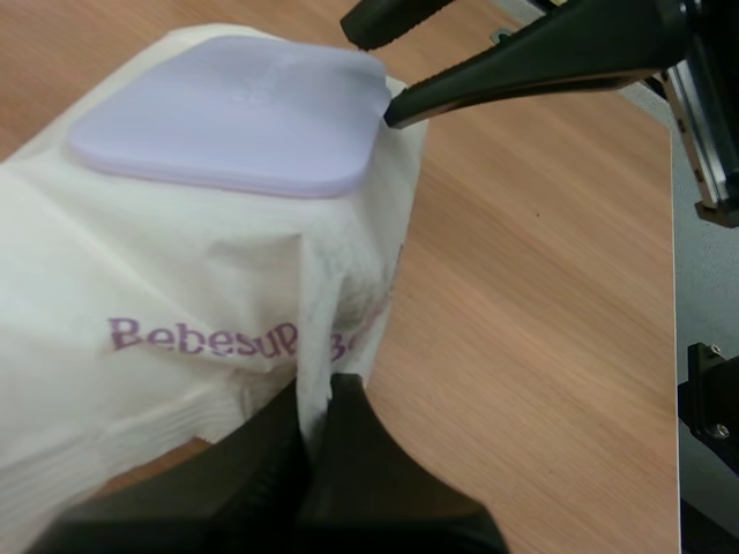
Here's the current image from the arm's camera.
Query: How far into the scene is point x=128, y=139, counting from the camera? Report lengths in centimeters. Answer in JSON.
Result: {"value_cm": 12.1}
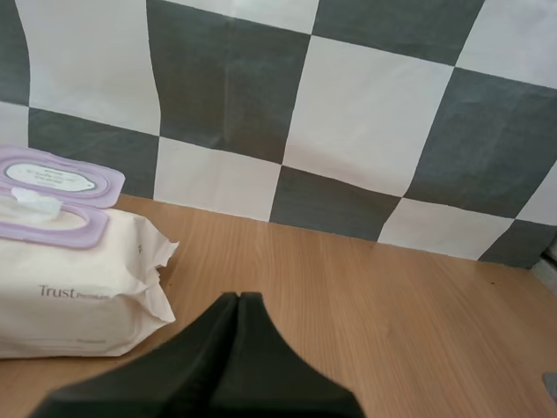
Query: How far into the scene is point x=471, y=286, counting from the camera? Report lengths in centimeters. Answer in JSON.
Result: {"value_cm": 44.1}
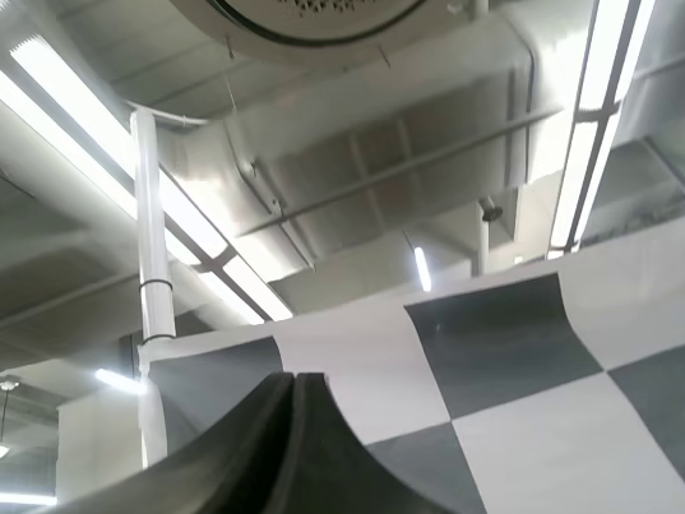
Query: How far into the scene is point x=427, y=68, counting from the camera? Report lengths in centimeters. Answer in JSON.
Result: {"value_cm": 207.7}
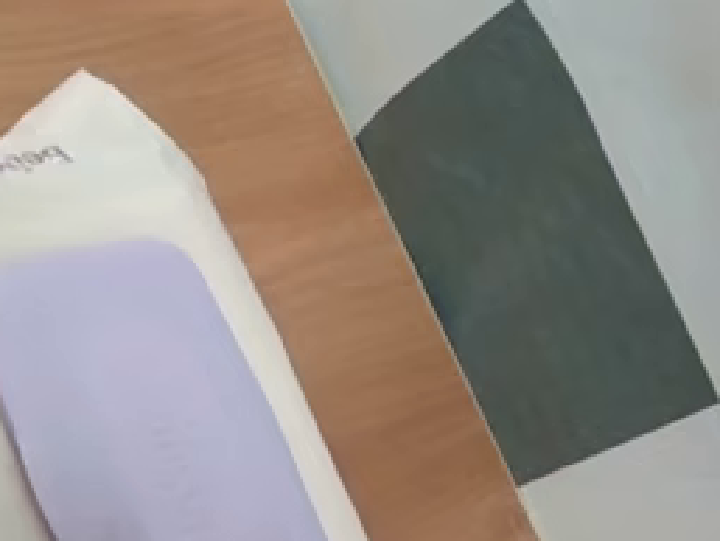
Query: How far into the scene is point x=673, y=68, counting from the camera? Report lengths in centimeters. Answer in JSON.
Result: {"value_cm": 36.8}
